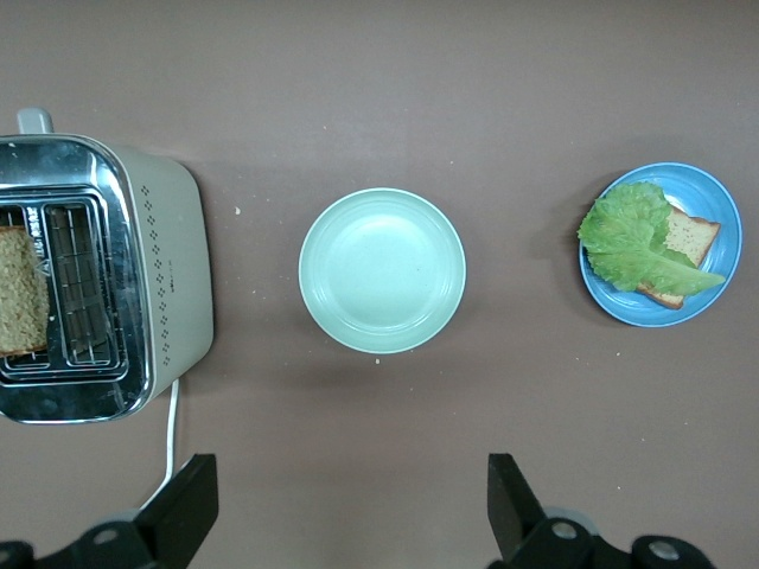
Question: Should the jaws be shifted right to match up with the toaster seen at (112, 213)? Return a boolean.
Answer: False

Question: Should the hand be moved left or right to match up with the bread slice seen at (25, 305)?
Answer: Left.

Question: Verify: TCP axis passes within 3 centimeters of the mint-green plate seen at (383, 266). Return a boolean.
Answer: False

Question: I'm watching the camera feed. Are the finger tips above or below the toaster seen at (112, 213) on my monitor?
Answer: Below.

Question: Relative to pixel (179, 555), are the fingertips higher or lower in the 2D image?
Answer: Higher.

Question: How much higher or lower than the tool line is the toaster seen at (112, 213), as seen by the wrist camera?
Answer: Up 11 centimeters.

